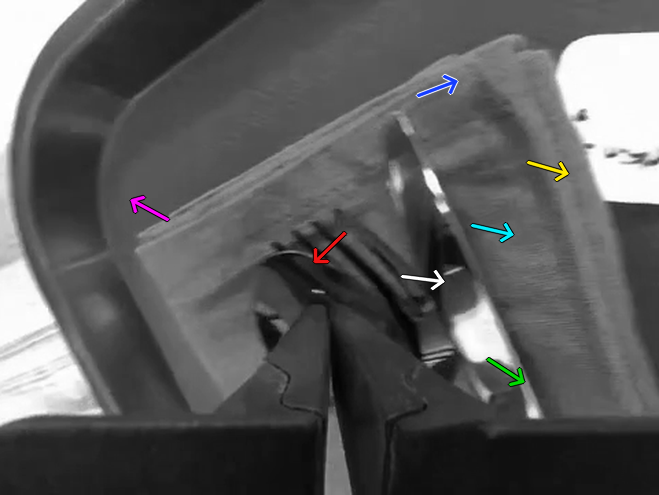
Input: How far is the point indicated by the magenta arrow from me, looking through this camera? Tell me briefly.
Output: Around 0.158 m.
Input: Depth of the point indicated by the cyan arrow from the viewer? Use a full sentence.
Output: The camera is 0.109 m from the point indicated by the cyan arrow.
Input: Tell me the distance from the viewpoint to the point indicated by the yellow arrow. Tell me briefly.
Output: I'd estimate 0.102 m.
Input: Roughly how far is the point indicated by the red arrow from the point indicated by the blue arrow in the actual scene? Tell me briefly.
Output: Straight line: 0.056 m.
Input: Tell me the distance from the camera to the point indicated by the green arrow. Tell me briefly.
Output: Estimated at 0.117 m.
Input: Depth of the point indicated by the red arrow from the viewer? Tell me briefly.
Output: Somewhere near 0.124 m.
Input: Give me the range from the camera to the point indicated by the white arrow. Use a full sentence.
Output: The point indicated by the white arrow sits about 0.118 m away.
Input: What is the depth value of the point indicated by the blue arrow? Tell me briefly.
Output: Somewhere near 0.103 m.
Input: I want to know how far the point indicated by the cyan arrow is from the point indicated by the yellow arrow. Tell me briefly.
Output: They're about 0.017 m apart.
